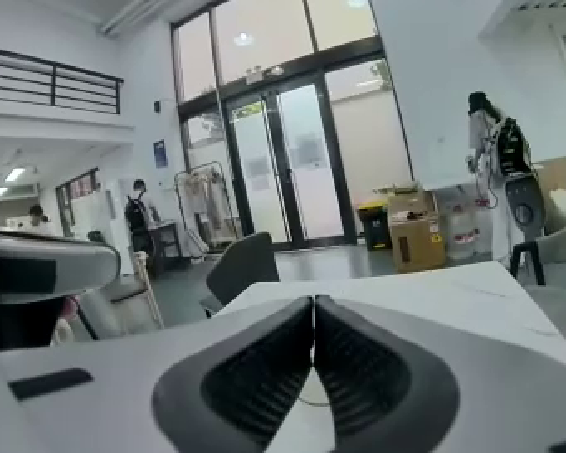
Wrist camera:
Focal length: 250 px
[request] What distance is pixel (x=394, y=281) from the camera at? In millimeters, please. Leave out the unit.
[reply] 583
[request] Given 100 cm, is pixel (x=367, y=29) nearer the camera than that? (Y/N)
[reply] N.
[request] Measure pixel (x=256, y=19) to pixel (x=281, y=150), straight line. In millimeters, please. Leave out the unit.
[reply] 2077
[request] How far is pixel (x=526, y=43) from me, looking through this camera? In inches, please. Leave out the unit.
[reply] 62.3
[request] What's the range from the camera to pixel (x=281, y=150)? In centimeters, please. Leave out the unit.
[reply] 330.4
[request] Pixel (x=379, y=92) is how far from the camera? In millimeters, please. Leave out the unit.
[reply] 2642
